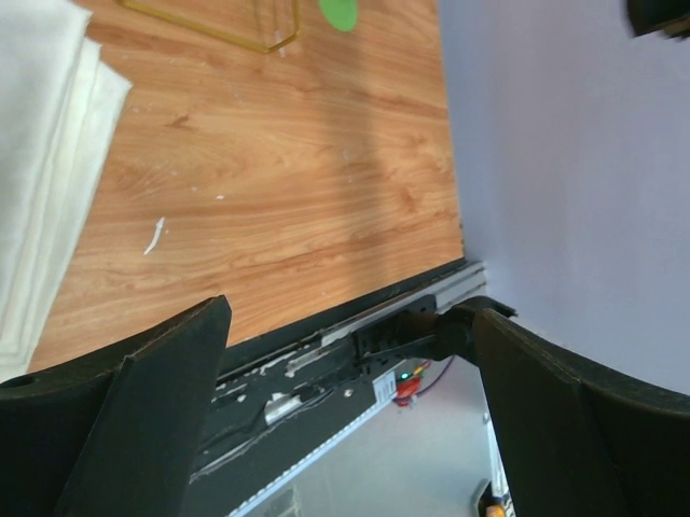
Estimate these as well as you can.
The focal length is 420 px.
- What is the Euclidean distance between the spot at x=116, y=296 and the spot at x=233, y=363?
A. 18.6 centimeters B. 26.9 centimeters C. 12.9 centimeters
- C
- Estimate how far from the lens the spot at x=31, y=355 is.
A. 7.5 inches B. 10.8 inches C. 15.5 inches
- B
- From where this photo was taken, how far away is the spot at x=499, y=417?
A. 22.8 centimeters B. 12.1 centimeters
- B
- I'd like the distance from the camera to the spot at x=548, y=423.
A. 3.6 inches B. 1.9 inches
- A
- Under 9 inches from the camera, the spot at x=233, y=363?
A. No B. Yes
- A
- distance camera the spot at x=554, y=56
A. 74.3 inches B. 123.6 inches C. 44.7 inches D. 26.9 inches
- D
